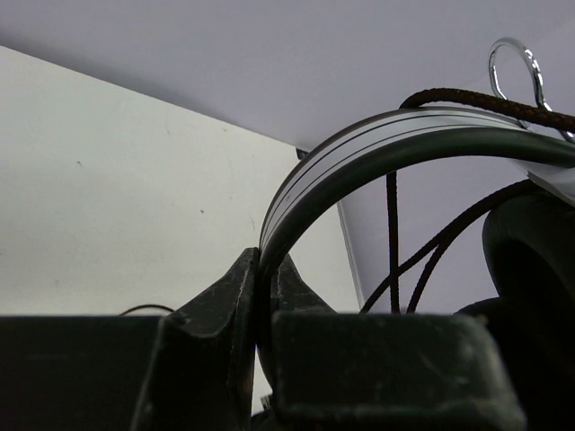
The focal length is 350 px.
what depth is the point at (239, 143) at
756 millimetres
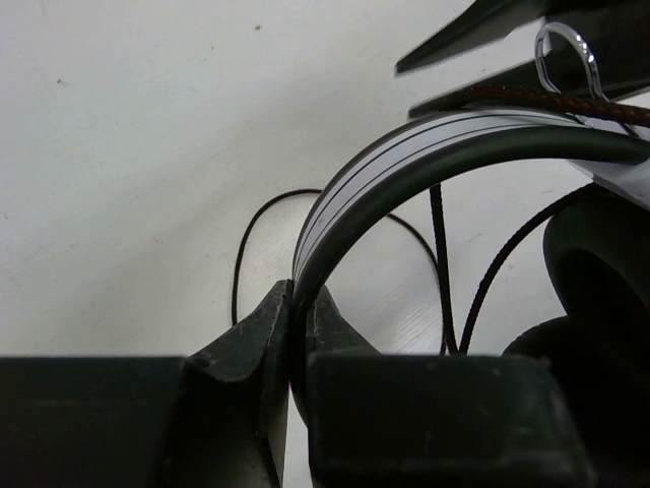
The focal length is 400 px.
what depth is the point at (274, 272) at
386 millimetres
